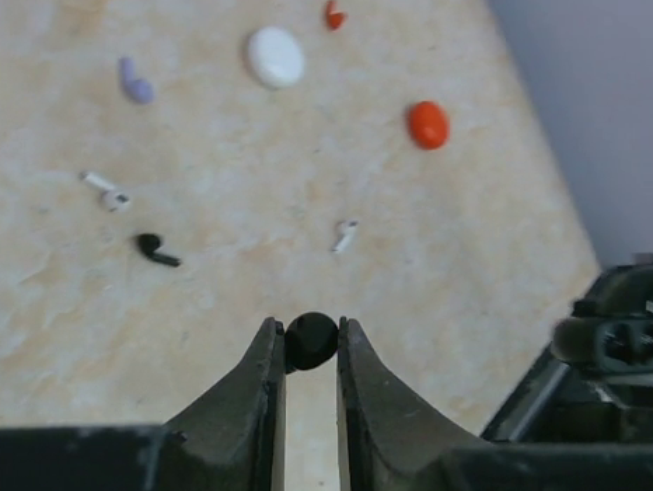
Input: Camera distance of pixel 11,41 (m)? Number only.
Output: 0.322
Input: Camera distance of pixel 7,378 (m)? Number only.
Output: 0.280
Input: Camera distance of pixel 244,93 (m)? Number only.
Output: 0.428
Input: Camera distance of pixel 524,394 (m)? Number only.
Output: 0.583
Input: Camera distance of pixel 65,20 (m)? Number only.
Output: 0.346
